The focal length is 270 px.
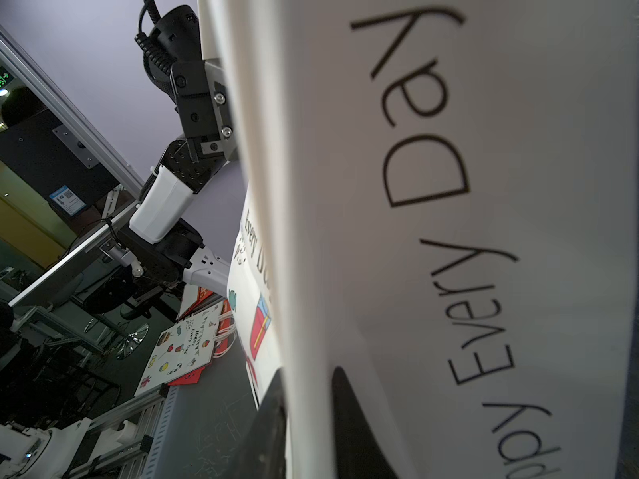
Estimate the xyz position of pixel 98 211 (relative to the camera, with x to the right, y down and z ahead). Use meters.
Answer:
(-0.646, -0.076, 0.746)

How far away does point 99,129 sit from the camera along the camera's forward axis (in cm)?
60.6

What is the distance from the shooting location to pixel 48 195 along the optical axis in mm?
654

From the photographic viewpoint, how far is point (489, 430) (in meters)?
0.07

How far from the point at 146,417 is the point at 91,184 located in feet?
2.91

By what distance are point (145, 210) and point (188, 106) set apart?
0.829 feet

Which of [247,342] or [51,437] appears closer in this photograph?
[247,342]

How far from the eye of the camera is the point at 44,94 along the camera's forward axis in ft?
1.76

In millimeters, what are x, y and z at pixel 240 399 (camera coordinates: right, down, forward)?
(-182, 338, 610)

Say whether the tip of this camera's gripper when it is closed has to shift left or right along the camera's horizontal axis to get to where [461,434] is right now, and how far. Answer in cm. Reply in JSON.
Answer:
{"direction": "right", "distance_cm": 5.0}

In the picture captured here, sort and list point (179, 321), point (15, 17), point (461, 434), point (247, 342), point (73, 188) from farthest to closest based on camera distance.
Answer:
point (179, 321) → point (73, 188) → point (15, 17) → point (247, 342) → point (461, 434)

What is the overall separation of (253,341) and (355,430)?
8.3 centimetres

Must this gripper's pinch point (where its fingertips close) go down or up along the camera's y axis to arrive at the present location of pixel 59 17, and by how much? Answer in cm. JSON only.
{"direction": "up", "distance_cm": 46.1}

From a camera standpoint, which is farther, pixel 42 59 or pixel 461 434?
pixel 42 59

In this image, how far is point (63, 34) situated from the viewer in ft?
1.68

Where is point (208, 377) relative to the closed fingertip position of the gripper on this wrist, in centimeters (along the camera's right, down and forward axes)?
(-29.3, 29.1, 60.9)

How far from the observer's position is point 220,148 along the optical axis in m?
0.21

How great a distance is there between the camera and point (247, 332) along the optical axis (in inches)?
5.68

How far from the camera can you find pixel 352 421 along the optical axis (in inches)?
2.57

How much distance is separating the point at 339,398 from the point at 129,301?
1.71 meters

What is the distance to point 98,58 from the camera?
1.772 feet

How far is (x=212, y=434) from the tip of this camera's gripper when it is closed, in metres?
0.64

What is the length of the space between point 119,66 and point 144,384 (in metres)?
0.78

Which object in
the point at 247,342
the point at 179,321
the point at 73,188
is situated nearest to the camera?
the point at 247,342

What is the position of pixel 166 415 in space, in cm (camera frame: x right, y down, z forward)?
(-39.5, 42.1, 68.0)

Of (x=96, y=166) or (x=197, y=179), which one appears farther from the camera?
(x=96, y=166)

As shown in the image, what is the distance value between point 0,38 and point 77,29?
0.455ft
